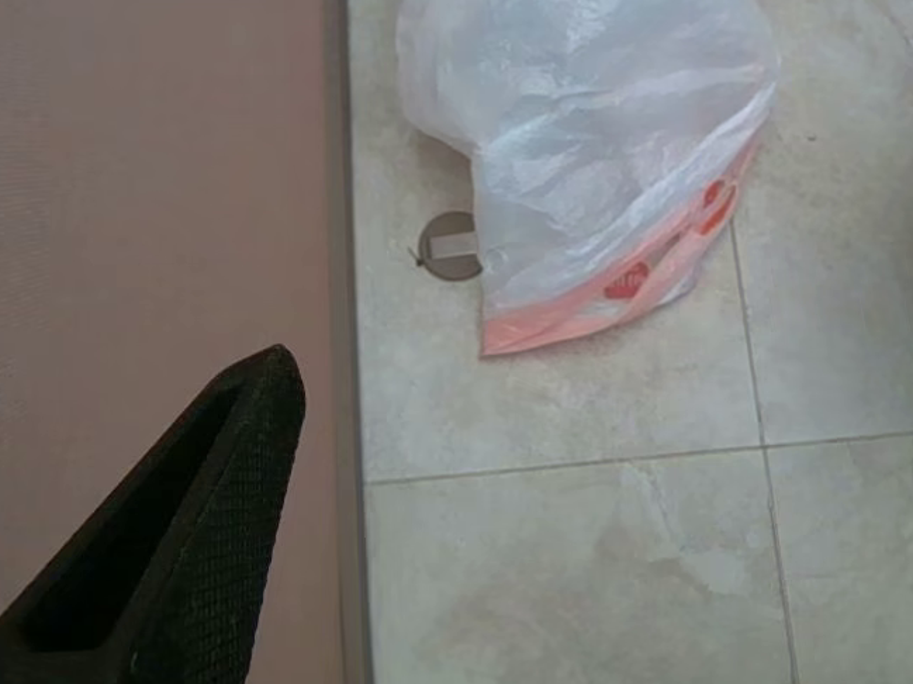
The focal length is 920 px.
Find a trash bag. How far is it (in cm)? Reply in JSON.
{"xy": [585, 55], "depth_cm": 62.0}
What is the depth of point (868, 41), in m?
0.786
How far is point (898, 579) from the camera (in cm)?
66.4
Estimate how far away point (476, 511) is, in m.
0.662
